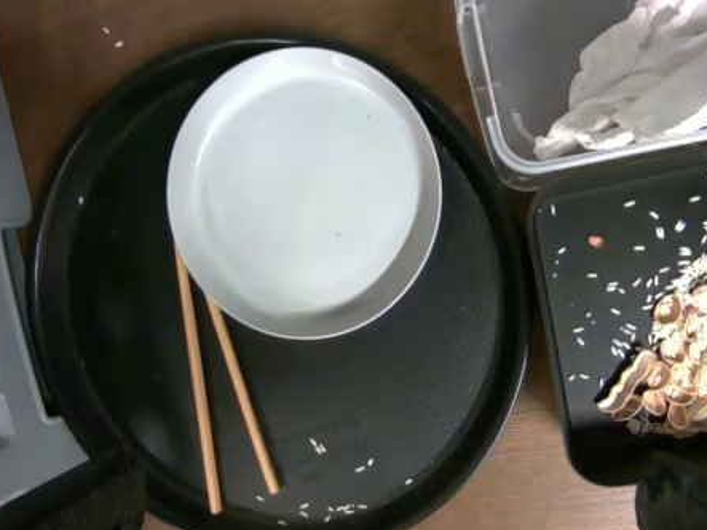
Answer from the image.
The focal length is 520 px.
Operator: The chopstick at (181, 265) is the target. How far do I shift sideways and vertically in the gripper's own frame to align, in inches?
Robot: left 6.0 in; down 2.8 in
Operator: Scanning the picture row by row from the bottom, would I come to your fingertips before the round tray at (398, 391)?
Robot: yes
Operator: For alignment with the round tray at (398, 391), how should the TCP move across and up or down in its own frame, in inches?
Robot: right 0.2 in; down 5.7 in
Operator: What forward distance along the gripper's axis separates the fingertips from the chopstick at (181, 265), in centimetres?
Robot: 27.6 cm
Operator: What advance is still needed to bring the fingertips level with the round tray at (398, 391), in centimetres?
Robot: 22.6 cm
